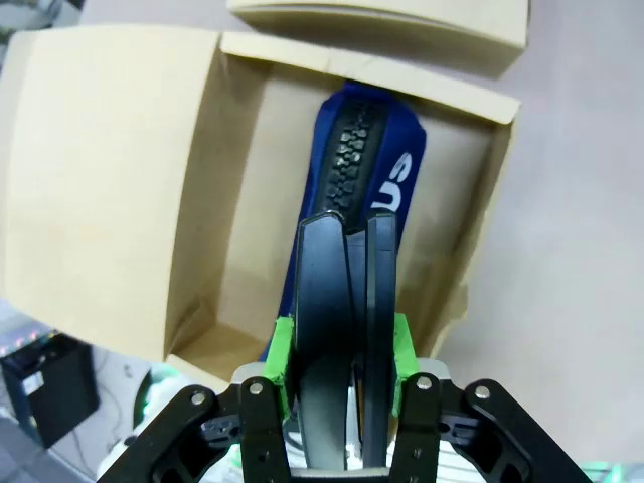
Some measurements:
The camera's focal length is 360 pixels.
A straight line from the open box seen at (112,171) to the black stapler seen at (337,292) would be 196 millimetres long.
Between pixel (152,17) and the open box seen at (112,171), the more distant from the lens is pixel (152,17).
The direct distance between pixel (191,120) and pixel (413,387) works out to 200 millimetres.
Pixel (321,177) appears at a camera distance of 197 millimetres.
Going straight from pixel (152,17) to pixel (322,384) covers 376 millimetres.
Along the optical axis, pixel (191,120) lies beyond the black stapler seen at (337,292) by 97 millimetres.
